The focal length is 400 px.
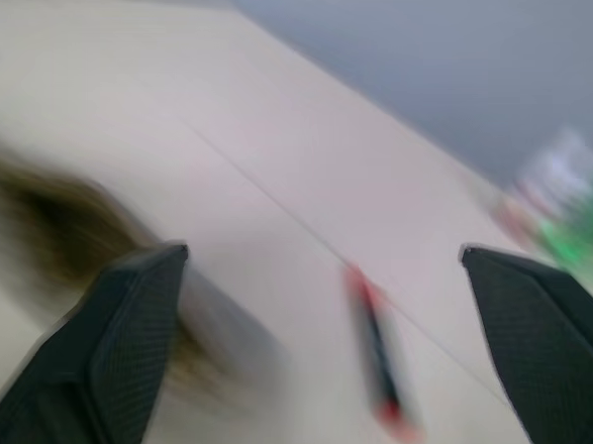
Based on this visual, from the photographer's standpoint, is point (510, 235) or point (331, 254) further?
point (510, 235)

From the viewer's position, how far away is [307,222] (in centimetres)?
39.3

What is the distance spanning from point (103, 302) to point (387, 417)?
0.743 ft

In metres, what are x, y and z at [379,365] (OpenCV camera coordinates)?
(0.057, 0.100, 0.276)

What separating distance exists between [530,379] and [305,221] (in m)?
0.323

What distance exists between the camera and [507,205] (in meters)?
0.523

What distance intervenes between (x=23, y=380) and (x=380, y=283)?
0.318 meters

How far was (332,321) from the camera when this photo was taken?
29.8 cm

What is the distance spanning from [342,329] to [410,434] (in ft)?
0.268

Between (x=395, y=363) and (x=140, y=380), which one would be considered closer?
(x=140, y=380)

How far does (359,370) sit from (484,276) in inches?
7.67

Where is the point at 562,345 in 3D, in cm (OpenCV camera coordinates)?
(4.3, 2.0, 6.5)

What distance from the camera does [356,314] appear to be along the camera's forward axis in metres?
0.311

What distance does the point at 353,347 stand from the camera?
0.929 feet

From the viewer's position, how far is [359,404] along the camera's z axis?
0.247 m

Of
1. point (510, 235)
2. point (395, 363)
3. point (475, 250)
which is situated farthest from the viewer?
point (510, 235)

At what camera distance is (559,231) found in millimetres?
517

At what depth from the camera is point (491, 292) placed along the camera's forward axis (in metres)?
0.089

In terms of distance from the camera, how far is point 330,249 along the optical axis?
1.219ft

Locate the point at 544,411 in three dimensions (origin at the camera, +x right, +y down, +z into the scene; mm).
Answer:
(44, 33, 70)

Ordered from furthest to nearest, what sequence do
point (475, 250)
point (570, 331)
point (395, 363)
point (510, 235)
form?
1. point (510, 235)
2. point (395, 363)
3. point (475, 250)
4. point (570, 331)

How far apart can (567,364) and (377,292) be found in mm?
280

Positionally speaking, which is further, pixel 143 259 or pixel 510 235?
pixel 510 235
